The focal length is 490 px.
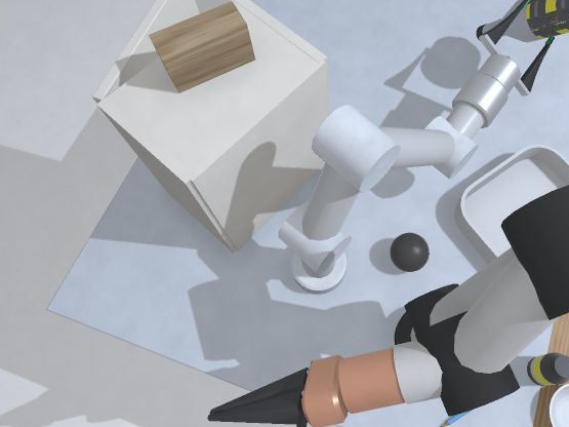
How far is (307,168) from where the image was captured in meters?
0.83

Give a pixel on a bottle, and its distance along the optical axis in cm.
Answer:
(551, 369), 64.5 cm

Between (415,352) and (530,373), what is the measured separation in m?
0.33

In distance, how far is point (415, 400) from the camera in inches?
19.48

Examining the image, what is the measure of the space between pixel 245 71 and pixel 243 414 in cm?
41.2

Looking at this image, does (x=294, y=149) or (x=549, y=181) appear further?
(x=549, y=181)

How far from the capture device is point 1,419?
4.835 feet

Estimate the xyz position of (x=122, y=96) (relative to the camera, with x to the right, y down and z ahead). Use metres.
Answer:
(-0.199, -0.145, 0.640)

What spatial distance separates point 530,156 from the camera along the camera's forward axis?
832 mm

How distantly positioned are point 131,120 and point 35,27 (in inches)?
65.99

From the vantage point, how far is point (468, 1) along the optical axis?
0.99m

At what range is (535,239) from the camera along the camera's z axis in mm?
356

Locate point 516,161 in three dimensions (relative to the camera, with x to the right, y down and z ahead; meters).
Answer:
(0.416, -0.093, 0.831)

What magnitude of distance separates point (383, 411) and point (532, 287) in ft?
1.39

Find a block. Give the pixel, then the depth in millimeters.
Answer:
[204,46], 585 millimeters

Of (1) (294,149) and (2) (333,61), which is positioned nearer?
(1) (294,149)

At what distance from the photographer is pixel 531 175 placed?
32.67 inches

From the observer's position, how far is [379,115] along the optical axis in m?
0.91
